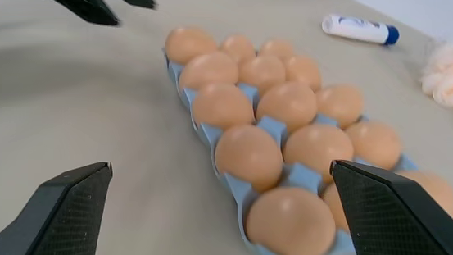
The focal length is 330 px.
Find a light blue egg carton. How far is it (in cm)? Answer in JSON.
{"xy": [297, 175], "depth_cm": 19.9}
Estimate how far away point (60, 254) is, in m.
0.067
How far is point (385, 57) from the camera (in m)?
0.516
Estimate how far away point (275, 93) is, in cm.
25.0
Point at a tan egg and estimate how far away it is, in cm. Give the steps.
Pixel: (288, 220)
Edges: (253, 202), (332, 245)
Apparent span = √((332 − 253)² + (245 − 202)²) = 90 px
Physical span ≈ 4.4 cm
Distance from the camera = focal length × physical span / apparent span = 330 × 4.4 / 90 = 16.1 cm
